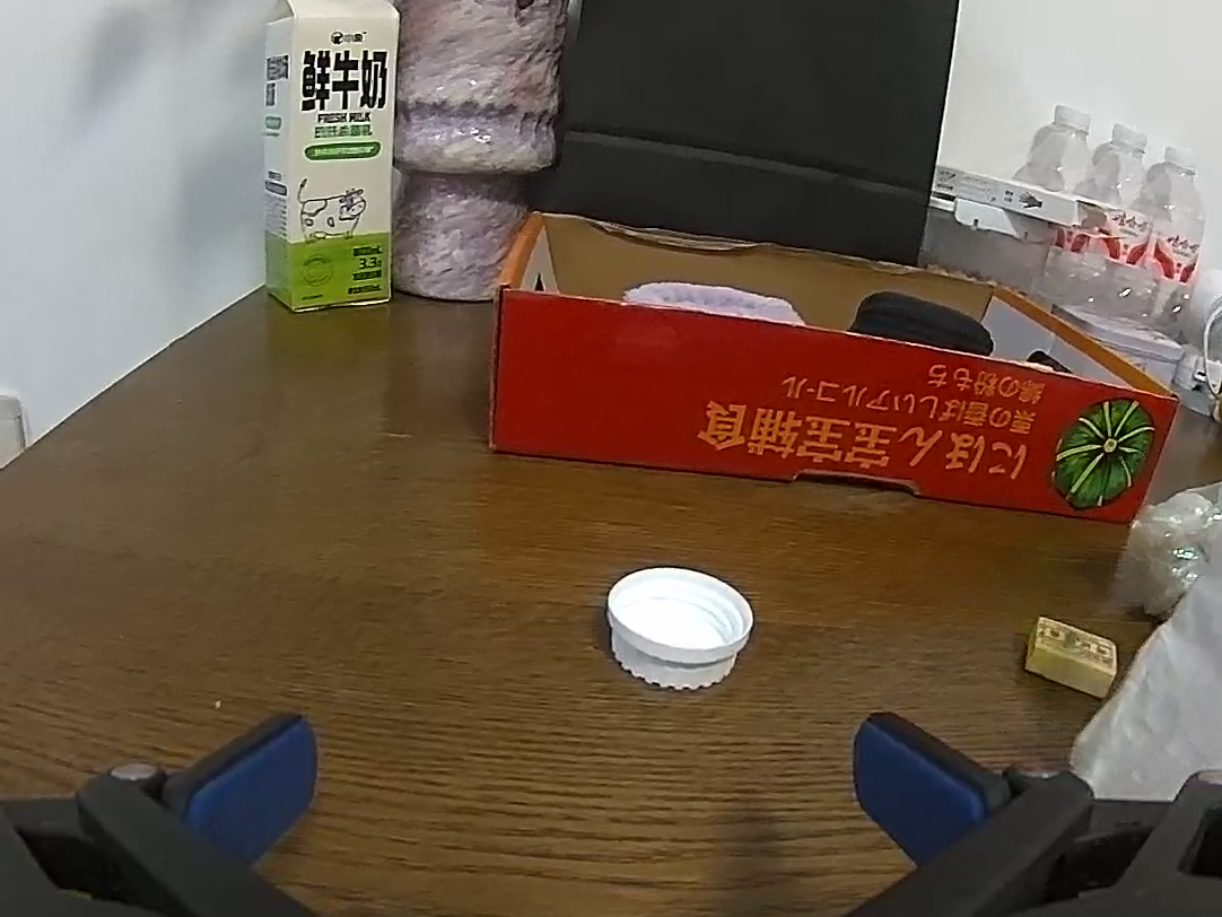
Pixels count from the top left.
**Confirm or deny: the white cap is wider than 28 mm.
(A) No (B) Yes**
B

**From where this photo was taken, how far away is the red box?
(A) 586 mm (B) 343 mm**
B

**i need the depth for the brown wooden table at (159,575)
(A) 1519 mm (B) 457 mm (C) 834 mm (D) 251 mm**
D

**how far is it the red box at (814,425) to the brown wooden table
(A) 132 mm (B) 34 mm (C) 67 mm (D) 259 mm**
D

